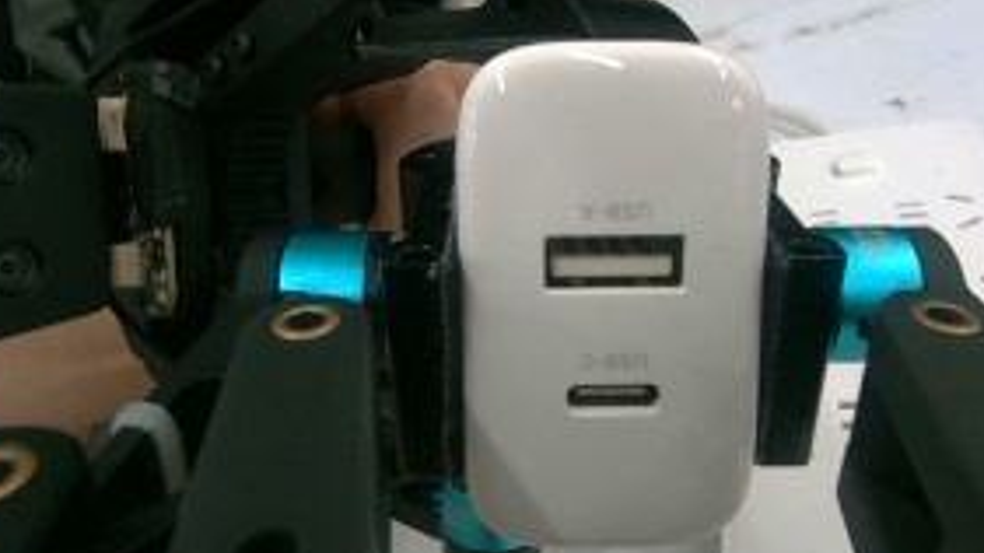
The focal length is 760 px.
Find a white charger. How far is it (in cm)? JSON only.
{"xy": [611, 145], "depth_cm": 8.5}
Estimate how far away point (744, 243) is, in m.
0.087
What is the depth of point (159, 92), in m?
0.132
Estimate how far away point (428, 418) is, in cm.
8.9
